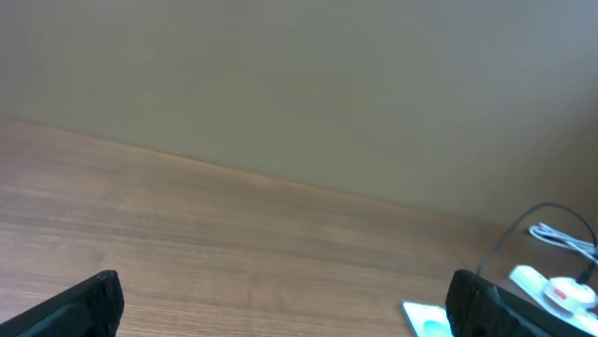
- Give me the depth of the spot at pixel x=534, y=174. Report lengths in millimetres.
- approx. 778 mm
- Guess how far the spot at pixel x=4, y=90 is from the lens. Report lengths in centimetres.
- approx. 53.6 cm
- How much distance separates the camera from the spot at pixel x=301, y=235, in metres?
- approx. 0.523 m
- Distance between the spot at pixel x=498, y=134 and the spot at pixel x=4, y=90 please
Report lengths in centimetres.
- approx. 93.0 cm
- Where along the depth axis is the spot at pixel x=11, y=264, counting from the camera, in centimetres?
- approx. 31.3 cm
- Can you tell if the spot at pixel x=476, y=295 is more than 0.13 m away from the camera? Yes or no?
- no
